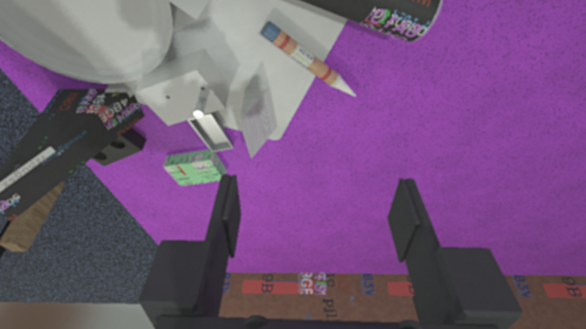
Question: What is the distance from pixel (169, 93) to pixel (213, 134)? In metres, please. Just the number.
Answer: 0.12

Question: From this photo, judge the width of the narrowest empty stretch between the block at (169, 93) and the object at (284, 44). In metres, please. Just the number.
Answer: 0.07

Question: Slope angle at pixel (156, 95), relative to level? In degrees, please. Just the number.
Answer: 0

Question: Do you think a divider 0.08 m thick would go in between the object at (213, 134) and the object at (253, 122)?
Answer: no

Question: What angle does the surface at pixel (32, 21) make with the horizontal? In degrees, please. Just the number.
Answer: 0

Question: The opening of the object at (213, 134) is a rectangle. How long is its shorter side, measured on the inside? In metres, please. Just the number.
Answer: 0.03

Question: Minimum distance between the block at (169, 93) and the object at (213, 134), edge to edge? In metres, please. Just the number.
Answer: 0.02

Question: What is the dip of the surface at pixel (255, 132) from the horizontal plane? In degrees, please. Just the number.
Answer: 60

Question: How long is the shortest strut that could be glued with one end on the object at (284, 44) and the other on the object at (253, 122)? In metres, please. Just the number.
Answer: 0.06

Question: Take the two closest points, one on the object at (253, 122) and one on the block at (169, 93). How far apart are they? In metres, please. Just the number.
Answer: 0.02

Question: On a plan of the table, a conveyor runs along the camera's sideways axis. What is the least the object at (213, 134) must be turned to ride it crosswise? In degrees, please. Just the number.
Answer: 17

